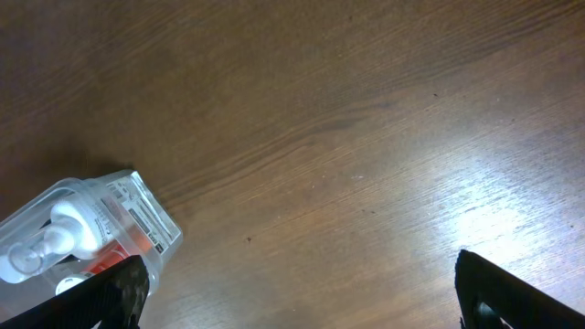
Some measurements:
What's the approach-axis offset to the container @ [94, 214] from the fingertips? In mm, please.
147

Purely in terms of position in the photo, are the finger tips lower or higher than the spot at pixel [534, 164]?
lower

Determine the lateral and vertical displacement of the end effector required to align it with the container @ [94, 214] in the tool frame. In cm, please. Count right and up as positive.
[-17.5, -7.9]

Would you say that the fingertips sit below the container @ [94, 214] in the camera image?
yes

